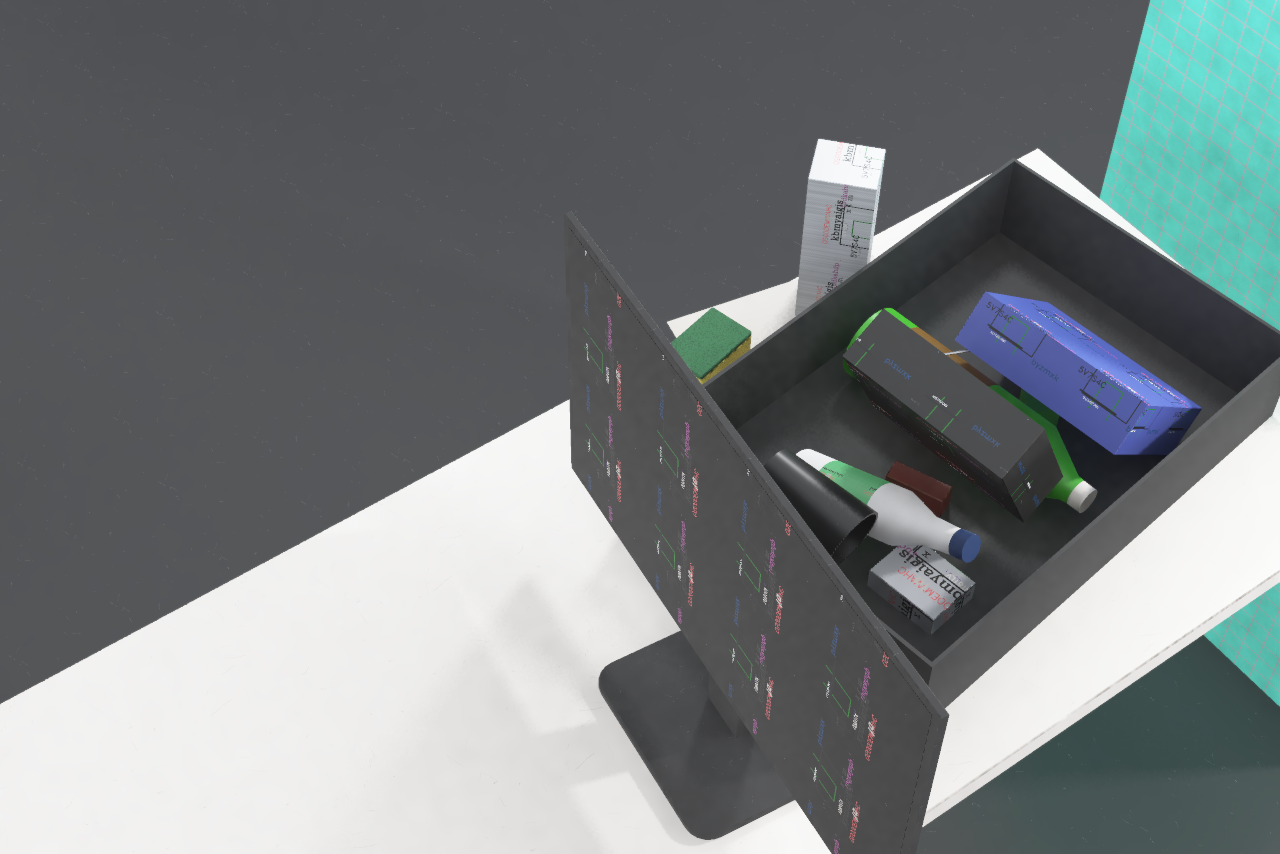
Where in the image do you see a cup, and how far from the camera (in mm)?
[822,504], 2012 mm

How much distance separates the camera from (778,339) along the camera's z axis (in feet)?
7.150

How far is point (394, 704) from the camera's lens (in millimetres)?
2011

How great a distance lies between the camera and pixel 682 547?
73.64 inches

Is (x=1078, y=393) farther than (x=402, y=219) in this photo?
No

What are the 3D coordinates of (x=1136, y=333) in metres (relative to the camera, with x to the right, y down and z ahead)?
(0.576, -0.109, 2.333)

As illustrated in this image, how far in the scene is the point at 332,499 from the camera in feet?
10.398

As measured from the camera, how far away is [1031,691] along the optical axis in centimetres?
202.7

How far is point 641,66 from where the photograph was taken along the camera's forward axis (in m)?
3.832

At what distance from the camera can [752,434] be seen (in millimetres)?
2232

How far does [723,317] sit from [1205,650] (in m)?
1.131

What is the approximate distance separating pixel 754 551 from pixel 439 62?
232.8 cm

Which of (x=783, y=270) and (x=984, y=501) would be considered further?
(x=783, y=270)

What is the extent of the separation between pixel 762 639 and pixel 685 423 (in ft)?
0.671

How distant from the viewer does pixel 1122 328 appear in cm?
233.7

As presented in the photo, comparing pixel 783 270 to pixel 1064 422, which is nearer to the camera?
pixel 1064 422

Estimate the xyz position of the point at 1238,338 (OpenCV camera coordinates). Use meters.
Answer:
(0.663, -0.098, 2.227)

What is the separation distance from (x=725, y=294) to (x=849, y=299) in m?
1.216

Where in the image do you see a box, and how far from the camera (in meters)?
(921,585), 2.069 meters
